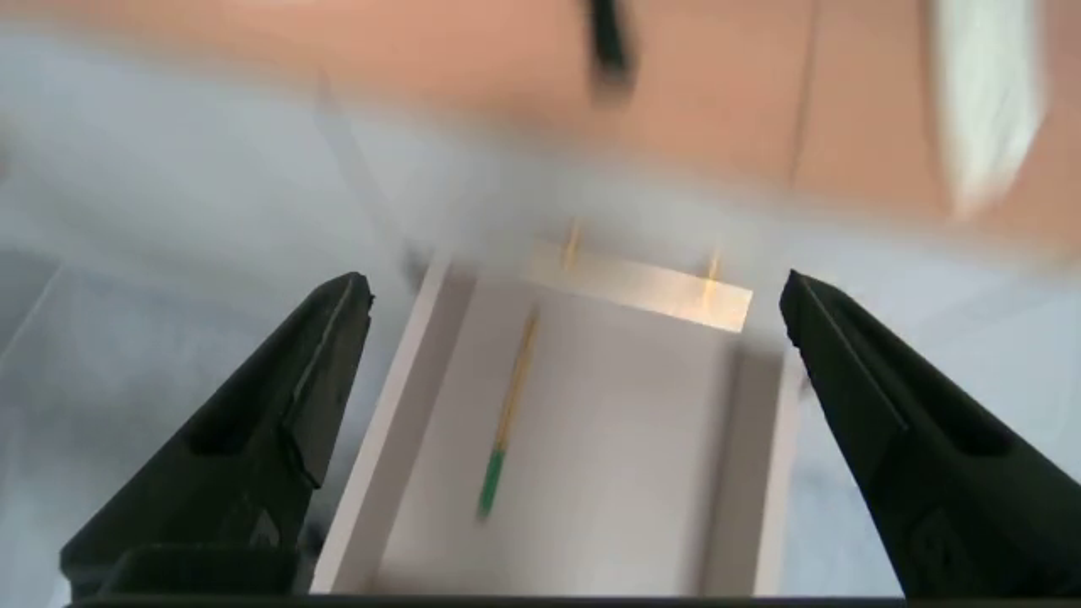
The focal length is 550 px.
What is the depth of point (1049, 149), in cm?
24.9
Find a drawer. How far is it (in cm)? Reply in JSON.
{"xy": [639, 505], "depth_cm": 60.1}
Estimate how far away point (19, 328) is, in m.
1.004
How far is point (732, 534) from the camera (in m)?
0.524
